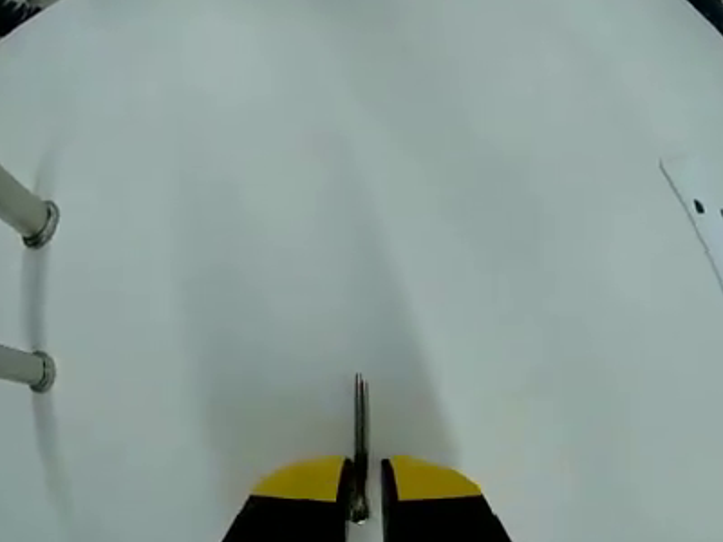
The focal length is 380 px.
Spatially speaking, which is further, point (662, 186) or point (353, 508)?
point (662, 186)

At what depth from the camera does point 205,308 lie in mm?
137

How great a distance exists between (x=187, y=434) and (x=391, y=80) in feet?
0.63

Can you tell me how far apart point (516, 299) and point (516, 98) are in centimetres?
12.0

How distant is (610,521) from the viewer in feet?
0.36

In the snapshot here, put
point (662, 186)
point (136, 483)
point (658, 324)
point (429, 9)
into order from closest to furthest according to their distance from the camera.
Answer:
point (136, 483) → point (658, 324) → point (662, 186) → point (429, 9)

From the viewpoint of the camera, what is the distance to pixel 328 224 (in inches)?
5.98

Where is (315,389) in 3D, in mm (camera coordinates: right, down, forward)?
(-16, 41, 128)

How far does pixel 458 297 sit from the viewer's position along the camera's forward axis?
0.470 ft

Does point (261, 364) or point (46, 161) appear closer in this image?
point (261, 364)

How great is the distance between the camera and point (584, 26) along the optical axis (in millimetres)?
240

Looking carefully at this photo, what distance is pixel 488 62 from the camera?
20.0cm

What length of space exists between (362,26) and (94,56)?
198mm

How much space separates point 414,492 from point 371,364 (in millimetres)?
55

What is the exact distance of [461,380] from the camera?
132 mm

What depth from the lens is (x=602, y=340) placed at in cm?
13.9

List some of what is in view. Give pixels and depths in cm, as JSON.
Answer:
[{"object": "cotter pin", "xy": [358, 423], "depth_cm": 12.4}]

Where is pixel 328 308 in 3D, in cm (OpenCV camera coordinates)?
(-1.2, 1.4, 13.9)
